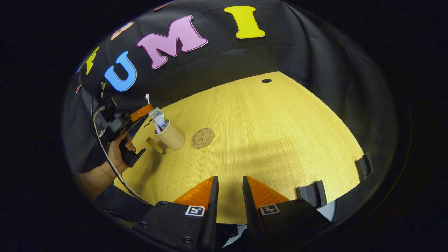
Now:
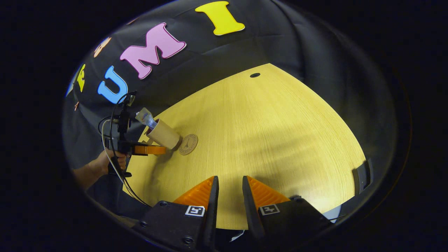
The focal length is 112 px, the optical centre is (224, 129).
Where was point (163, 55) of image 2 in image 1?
[183, 48]
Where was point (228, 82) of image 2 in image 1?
[240, 84]
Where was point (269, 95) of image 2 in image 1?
[282, 99]
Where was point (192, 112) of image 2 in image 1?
[203, 108]
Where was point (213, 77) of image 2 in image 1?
[225, 78]
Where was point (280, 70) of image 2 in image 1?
[290, 79]
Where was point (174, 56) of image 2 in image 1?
[193, 51]
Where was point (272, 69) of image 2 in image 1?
[282, 77]
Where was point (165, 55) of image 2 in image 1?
[184, 48]
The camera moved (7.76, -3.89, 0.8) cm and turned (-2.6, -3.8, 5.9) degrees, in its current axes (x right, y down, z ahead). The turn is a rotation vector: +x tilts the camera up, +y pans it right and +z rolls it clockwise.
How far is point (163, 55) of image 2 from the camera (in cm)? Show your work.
In image 1: (183, 48)
Lens distortion: too large to triangulate
Estimated depth ≈ 41.1 cm
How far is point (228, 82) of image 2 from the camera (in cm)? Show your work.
In image 1: (240, 84)
Lens distortion: too large to triangulate
Estimated depth ≈ 57.2 cm
